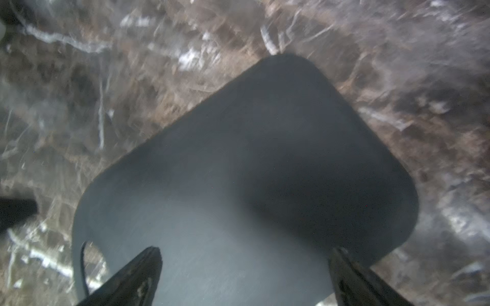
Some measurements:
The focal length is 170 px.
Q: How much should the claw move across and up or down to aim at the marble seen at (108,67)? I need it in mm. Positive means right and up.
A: (-167, +85)
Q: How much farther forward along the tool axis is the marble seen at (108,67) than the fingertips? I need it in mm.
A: 170
